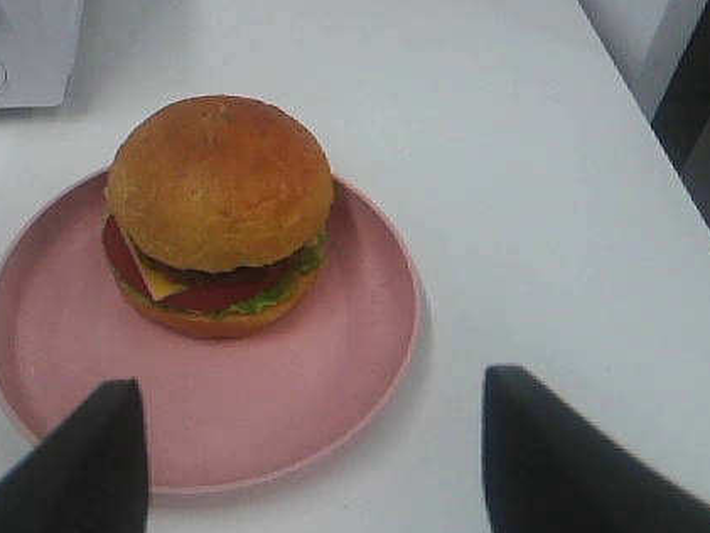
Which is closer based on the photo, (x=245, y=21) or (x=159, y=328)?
(x=159, y=328)

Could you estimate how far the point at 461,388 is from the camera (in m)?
0.421

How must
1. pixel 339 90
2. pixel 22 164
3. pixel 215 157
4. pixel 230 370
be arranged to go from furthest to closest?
pixel 339 90, pixel 22 164, pixel 230 370, pixel 215 157

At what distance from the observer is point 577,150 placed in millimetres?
542

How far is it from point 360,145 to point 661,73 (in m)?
0.236

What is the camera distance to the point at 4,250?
45.1cm

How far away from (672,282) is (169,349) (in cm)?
27.4

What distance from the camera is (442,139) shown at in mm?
539

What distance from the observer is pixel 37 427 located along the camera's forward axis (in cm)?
36.9

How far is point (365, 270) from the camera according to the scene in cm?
44.6

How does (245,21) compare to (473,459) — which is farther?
(245,21)

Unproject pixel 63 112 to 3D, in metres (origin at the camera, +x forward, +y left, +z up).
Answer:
(0.525, 0.186, 0.098)

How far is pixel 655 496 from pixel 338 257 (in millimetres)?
368

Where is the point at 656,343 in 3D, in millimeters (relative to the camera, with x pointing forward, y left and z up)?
(451, -155, -39)

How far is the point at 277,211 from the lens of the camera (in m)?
0.371

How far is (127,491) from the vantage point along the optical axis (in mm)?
107

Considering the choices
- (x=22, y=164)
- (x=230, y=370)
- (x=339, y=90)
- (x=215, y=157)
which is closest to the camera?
(x=215, y=157)

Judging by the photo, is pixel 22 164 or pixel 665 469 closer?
pixel 665 469

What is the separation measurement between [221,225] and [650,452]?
225mm

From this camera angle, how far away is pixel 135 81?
55.0 centimetres

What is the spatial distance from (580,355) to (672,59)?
0.269 meters

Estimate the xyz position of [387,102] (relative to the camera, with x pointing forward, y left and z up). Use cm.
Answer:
(55.8, -2.1, 11.0)

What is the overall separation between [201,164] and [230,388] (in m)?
0.110
